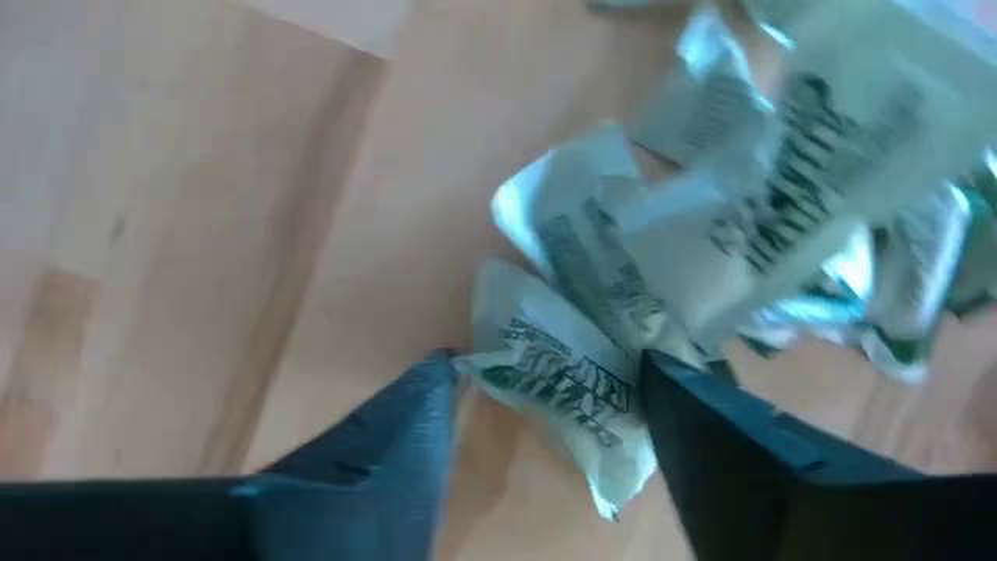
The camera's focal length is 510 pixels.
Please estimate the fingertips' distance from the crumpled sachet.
1.6 cm
